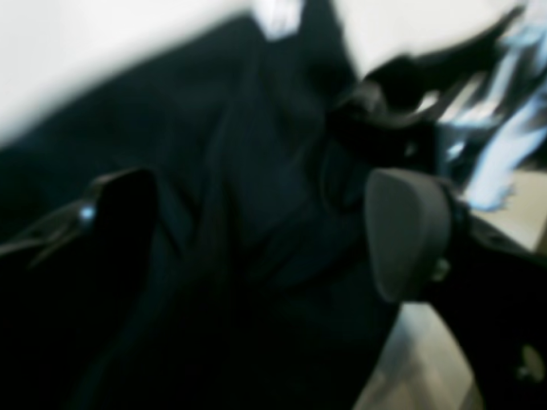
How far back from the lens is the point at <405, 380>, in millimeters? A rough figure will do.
About 184 millimeters.
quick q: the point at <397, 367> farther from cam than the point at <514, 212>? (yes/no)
No.
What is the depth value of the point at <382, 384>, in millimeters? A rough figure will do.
About 180 millimeters.
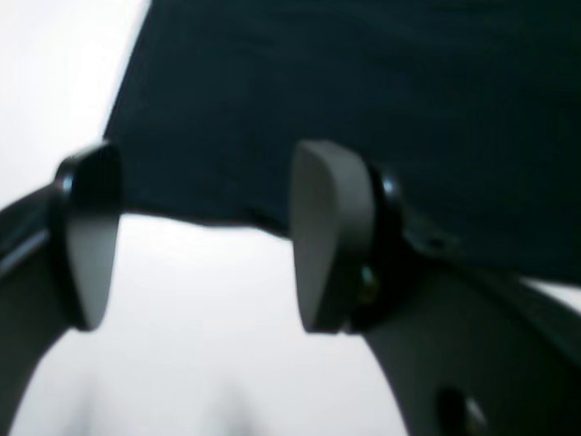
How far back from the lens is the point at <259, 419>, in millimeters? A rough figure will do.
About 178 millimeters.
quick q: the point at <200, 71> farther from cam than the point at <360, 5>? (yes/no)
No.
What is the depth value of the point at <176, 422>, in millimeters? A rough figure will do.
About 170 millimeters.
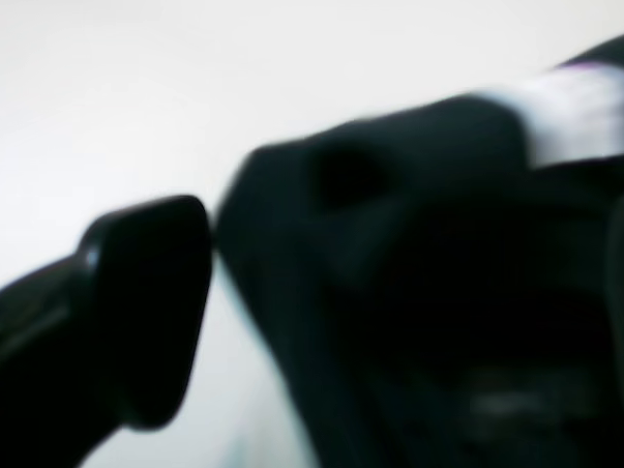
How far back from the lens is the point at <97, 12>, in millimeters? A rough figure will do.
About 224 millimeters.
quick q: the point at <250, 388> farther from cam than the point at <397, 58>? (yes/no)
No.
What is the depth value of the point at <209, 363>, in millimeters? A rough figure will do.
About 180 millimeters.
